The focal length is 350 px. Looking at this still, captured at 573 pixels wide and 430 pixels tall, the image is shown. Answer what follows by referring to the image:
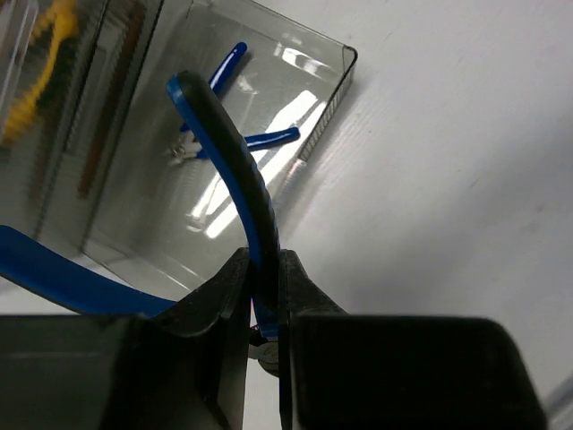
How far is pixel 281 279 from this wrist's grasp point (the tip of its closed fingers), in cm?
4.2

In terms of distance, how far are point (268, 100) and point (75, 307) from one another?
234 mm

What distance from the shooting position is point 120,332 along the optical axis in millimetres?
36

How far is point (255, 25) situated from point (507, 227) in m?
0.270

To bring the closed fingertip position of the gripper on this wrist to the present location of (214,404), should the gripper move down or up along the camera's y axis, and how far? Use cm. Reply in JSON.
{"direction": "down", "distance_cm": 2.1}

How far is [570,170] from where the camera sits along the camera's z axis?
0.268 meters

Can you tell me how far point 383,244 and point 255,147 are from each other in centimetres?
13.7

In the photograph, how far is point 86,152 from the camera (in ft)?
0.789

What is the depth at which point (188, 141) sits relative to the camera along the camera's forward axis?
0.320m

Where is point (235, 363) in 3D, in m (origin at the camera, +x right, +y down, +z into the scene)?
(-0.012, 0.039, 0.094)

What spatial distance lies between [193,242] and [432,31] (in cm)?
27.0

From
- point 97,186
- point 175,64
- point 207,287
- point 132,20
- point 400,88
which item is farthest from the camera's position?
point 175,64

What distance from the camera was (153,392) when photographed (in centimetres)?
4.6

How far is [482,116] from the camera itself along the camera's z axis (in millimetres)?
277

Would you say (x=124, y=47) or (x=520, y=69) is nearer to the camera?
(x=124, y=47)

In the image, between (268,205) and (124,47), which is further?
(124,47)

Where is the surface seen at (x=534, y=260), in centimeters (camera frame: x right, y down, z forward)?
(20.1, 3.3, 27.4)

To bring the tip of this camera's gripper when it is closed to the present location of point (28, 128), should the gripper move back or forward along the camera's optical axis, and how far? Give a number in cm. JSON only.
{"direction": "forward", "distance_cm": 4.5}

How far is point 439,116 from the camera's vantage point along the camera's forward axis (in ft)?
0.929

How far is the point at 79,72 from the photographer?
0.212m

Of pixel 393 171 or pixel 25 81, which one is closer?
pixel 25 81

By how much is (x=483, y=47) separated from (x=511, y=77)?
3.3 cm

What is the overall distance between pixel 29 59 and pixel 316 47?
0.210 metres

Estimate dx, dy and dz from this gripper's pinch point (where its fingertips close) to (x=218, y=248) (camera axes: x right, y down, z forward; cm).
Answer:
(-5.1, 1.1, 17.0)

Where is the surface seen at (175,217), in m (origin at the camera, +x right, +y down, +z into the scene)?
(-0.097, -0.001, 0.326)

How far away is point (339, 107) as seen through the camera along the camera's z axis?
297 mm

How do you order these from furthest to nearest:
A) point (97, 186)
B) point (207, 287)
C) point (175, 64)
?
1. point (175, 64)
2. point (97, 186)
3. point (207, 287)
